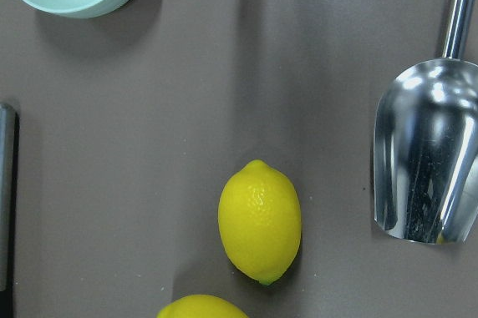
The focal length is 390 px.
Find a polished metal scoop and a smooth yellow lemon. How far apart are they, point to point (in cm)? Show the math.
Polished metal scoop: at (439, 152), depth ≈ 30.3 cm
Smooth yellow lemon: at (260, 222), depth ≈ 27.5 cm
Gap across the image ≈ 14.8 cm
Depth gap = 30.3 − 27.5 = 2.8 cm
Distance = √(gap across the image² + depth gap²) = √(14.8² + 2.8²) = 15.1 cm
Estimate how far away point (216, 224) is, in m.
0.343
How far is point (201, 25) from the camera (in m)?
0.372
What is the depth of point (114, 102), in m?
0.372
